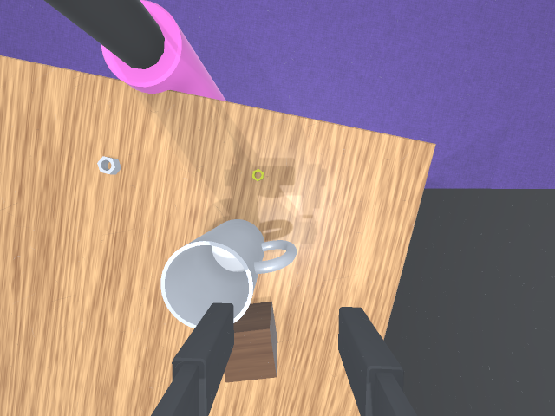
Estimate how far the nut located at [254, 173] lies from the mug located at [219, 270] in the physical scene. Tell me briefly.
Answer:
roughly 123mm
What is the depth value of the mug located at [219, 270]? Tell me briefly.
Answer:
Estimated at 260mm.
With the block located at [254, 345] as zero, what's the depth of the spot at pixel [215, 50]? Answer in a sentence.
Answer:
The gap is 724mm.
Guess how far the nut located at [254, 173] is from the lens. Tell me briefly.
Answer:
258mm or so.
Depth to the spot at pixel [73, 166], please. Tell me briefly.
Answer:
Roughly 269mm.
